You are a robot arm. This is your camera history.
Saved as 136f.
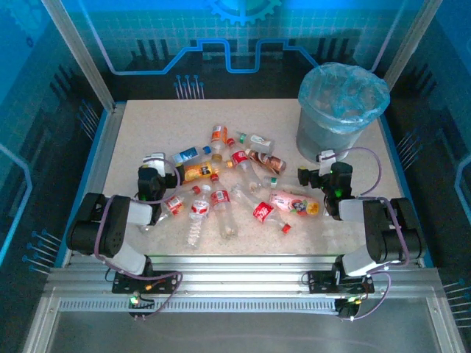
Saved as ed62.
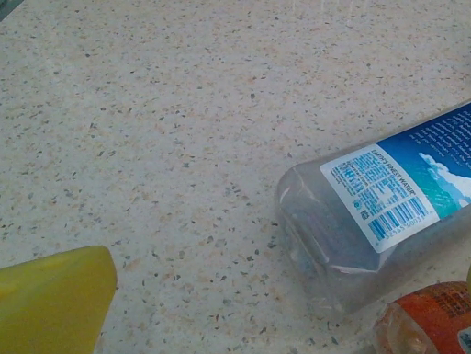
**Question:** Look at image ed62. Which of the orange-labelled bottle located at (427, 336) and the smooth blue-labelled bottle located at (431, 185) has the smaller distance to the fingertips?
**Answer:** The orange-labelled bottle is the closer one.

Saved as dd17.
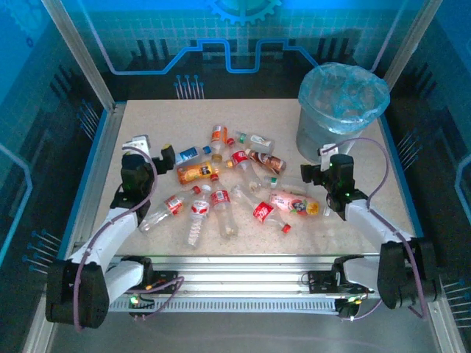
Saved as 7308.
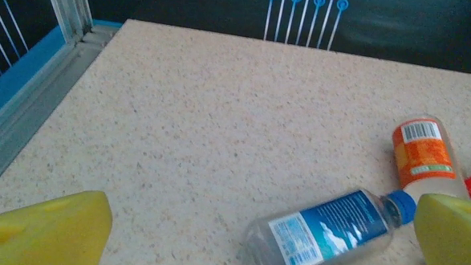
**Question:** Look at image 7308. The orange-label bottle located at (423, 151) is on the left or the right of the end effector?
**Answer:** Right, no doubt.

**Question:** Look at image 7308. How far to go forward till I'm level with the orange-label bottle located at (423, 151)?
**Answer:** It's 19.2 cm.

